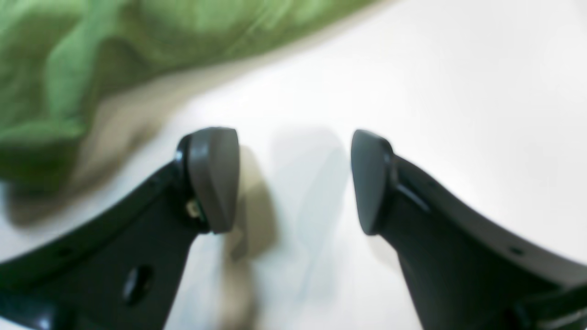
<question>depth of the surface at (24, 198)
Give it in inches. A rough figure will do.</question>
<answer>4 inches</answer>
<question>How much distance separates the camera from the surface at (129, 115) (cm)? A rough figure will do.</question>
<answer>11 centimetres</answer>
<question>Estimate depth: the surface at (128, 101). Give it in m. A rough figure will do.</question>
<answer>0.11 metres</answer>
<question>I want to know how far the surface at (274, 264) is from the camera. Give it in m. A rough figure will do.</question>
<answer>0.12 metres</answer>
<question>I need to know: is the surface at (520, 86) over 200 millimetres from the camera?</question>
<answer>No</answer>
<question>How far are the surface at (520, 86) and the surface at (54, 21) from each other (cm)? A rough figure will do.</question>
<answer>22 centimetres</answer>
